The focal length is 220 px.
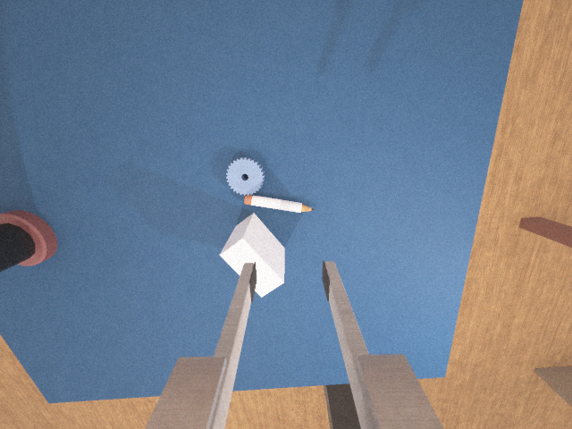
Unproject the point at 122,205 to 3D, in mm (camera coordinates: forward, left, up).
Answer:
(337, 253, 15)

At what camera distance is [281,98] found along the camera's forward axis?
0.947 feet

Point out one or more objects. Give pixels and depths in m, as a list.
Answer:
- gear (239, 179): 0.308 m
- box (256, 250): 0.265 m
- marker (276, 204): 0.321 m

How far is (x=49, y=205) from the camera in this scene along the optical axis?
33.7 cm

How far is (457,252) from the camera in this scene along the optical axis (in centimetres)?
36.5

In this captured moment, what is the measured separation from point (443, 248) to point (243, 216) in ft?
1.096

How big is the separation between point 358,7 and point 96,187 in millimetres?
429

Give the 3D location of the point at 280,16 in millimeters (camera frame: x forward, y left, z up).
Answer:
(260, 7, 236)

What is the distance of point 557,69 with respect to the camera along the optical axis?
3.093 feet

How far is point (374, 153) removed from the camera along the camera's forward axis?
31.2cm

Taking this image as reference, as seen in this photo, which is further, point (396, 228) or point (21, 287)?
point (21, 287)

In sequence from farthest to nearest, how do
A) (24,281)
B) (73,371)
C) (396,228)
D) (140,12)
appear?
1. (73,371)
2. (24,281)
3. (396,228)
4. (140,12)

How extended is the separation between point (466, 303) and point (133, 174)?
71.17 inches

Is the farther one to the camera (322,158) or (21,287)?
(21,287)

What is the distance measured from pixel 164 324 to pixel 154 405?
6.394 ft

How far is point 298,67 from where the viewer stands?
0.909ft

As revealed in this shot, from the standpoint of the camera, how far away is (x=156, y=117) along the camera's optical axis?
29.6 centimetres

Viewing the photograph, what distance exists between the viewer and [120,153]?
312 millimetres
